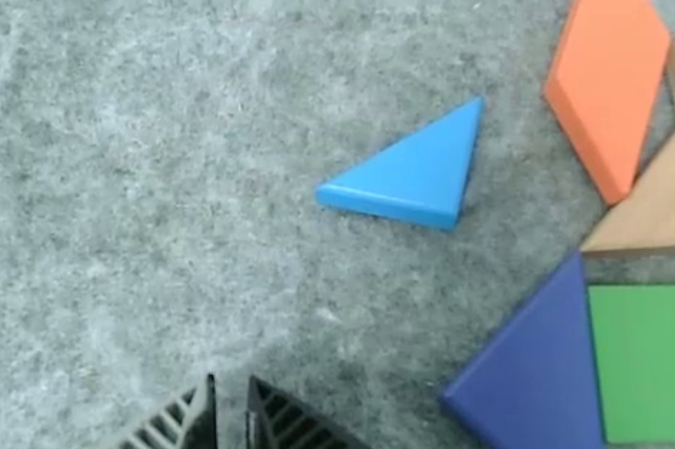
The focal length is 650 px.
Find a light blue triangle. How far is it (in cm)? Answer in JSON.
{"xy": [412, 179], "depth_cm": 15.6}
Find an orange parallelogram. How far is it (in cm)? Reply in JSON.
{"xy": [608, 69], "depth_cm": 16.1}
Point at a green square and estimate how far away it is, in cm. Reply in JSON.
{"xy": [669, 362], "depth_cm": 14.9}
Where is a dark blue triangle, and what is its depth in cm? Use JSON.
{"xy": [544, 393], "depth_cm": 14.4}
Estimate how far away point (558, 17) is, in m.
0.17
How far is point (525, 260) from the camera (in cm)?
16.2
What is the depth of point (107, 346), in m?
0.16
